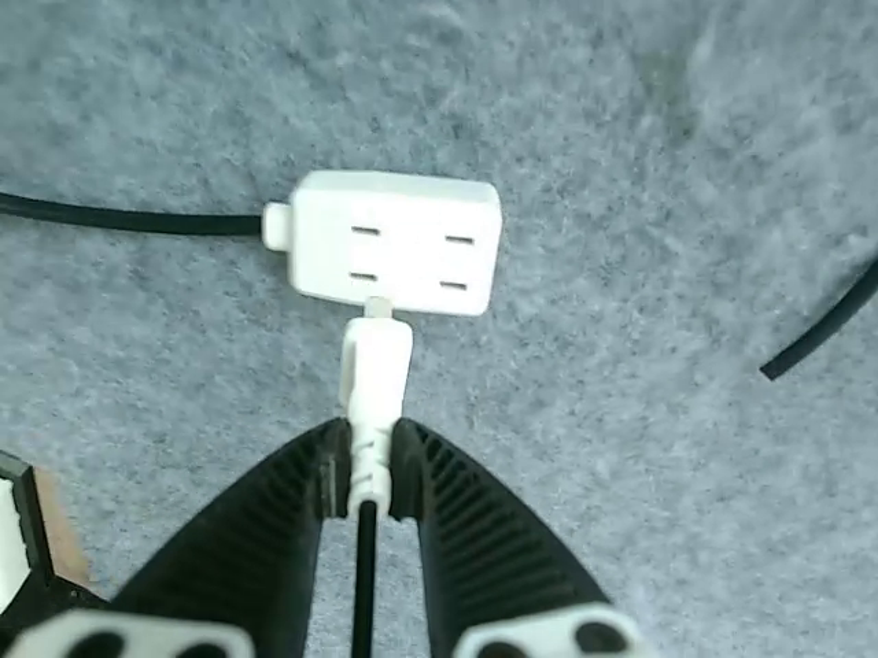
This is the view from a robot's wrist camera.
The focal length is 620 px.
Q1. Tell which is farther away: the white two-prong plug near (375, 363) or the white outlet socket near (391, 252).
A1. Farther: the white outlet socket

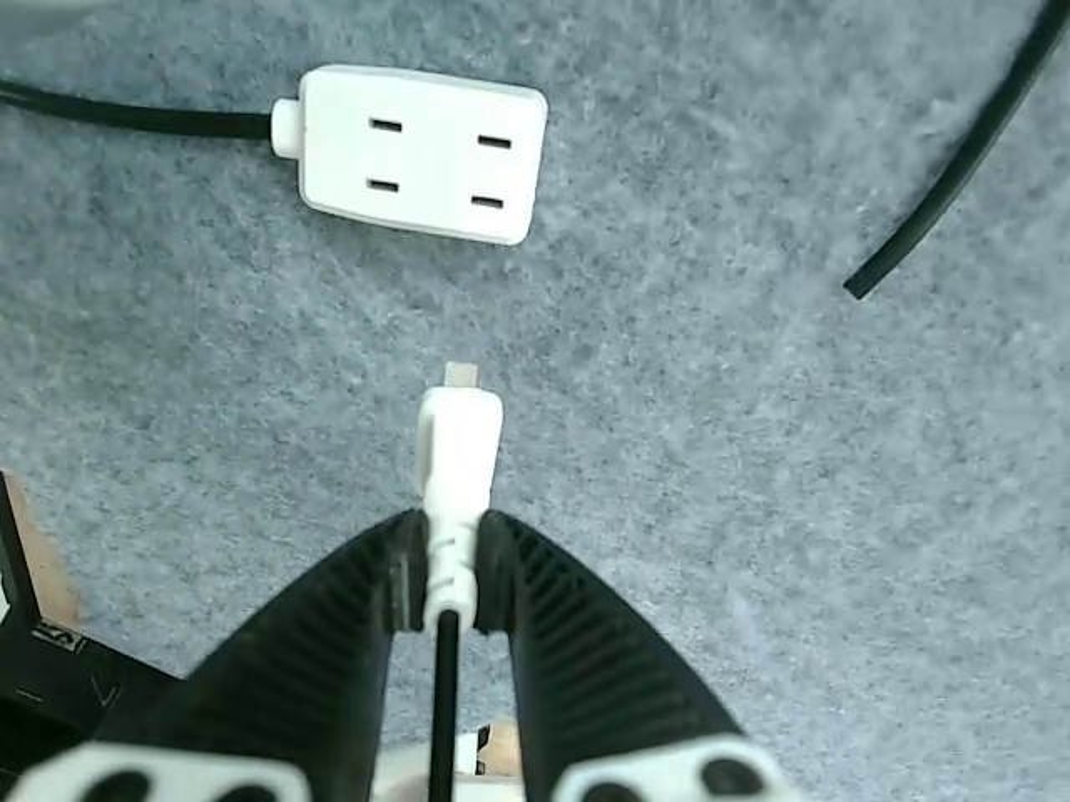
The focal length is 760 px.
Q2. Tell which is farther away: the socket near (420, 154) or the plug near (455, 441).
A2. Farther: the socket

